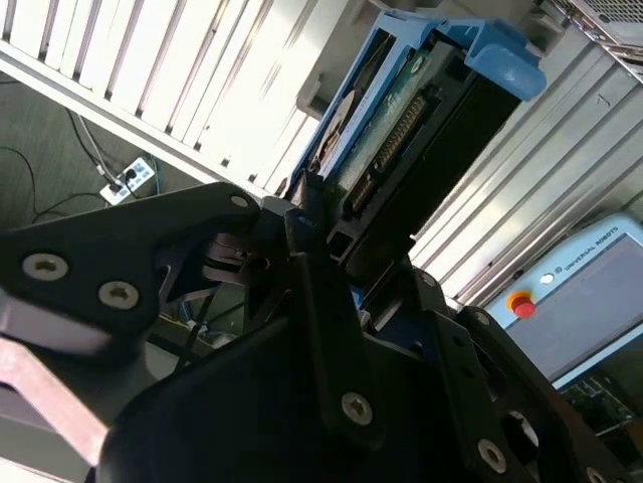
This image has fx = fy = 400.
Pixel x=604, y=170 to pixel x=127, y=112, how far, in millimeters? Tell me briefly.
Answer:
Looks like 609 millimeters.
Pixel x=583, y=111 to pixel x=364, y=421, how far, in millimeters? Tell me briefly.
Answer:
Looks like 539 millimeters.
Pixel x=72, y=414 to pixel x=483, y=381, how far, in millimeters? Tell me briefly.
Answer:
Looks like 78 millimeters.
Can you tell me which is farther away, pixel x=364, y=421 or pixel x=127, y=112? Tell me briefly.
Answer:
Pixel x=127, y=112 is further away.
